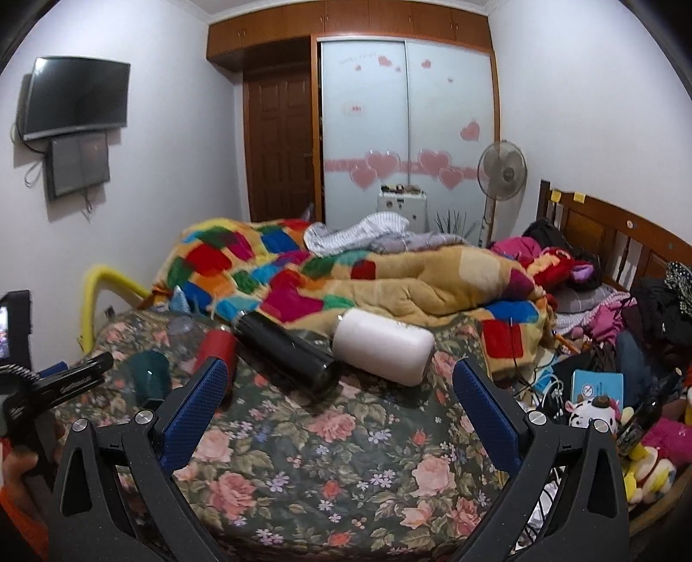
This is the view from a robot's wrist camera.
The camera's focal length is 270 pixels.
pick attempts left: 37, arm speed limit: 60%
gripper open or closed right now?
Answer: The gripper is open.
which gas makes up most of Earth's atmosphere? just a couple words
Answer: Nitrogen gas
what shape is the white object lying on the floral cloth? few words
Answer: Cylinder with rounded edges
Work out how far pixel (219, 272) is from the camera's viewpoint.
Answer: 0.77 meters
Estimate the camera's range to pixel (348, 486).
Answer: 0.23 meters
Pixel (440, 179) nearer to the lens than pixel (244, 105)? (yes/no)
Answer: Yes
What's the camera depth reading for the quilt at (302, 276)?
Answer: 0.83 meters
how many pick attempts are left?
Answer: There are 37 pick attempts left.
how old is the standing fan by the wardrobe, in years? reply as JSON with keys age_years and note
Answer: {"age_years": null, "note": "can't tell the fan's age from a photo"}
